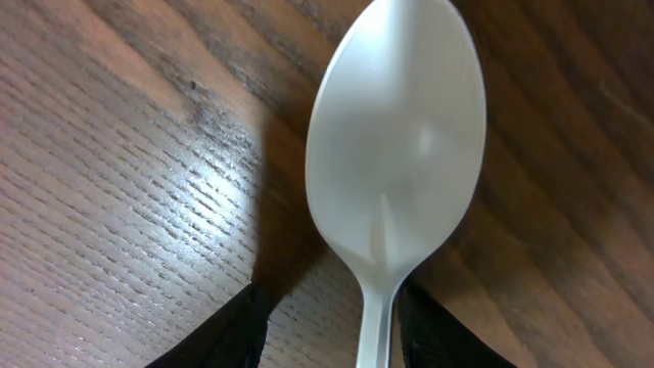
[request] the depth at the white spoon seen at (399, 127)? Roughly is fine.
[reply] Roughly 8 cm from the viewpoint.
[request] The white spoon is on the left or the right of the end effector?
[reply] Right, I think.
